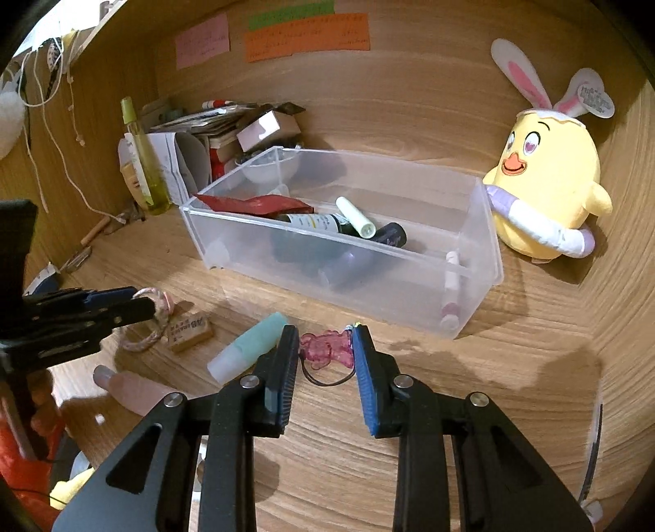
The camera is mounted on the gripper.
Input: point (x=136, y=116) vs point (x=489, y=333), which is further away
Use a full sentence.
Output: Looking at point (x=136, y=116) and point (x=489, y=333), the one further back is point (x=136, y=116).
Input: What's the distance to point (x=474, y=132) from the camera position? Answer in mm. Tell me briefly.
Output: The camera sees point (x=474, y=132) at a depth of 268mm.
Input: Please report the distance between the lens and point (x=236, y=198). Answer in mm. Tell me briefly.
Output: The camera is separated from point (x=236, y=198) by 259mm.
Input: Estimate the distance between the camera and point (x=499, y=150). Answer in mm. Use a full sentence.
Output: The distance from the camera to point (x=499, y=150) comes out to 267mm.
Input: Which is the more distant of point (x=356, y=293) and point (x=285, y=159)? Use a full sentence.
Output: As for point (x=356, y=293) and point (x=285, y=159), the farther away is point (x=285, y=159).
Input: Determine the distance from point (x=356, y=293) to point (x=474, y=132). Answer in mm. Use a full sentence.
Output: In the real scene, point (x=356, y=293) and point (x=474, y=132) are separated by 295mm, point to point.
